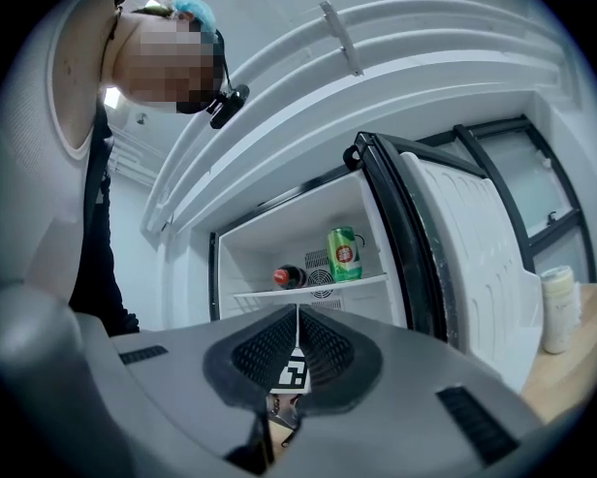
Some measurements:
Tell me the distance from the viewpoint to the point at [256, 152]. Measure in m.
0.993 metres
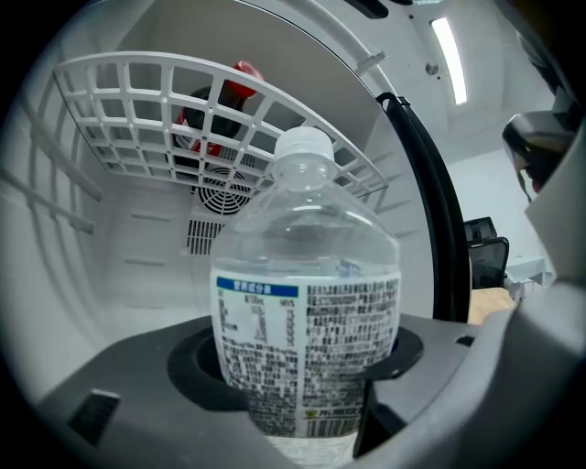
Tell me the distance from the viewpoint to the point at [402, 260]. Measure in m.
0.143 metres
